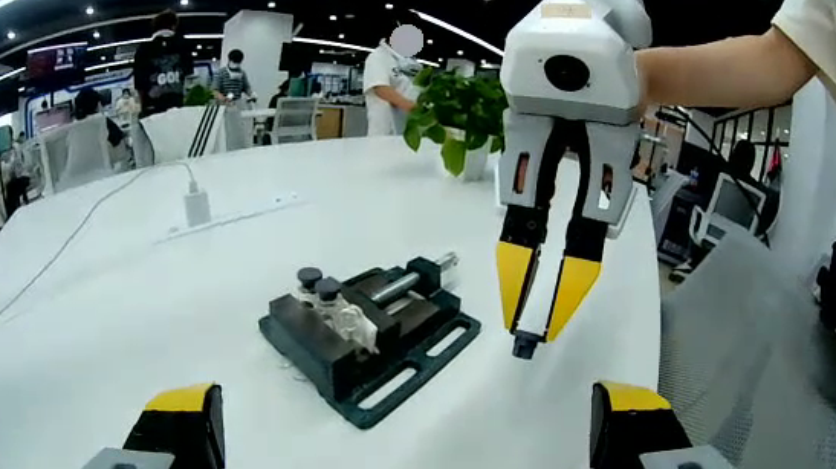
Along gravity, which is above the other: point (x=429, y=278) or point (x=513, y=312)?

point (x=513, y=312)

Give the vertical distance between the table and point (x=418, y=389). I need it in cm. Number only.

0.0

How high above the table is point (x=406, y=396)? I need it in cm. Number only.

0.0

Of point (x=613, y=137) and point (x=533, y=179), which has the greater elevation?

point (x=613, y=137)

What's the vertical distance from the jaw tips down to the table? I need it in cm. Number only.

8.2

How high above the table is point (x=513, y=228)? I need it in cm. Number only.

12.6

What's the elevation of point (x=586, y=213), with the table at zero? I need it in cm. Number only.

14.5

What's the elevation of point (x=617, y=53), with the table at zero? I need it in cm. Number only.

22.8

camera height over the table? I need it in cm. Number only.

18.6

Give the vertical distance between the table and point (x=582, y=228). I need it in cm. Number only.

13.8

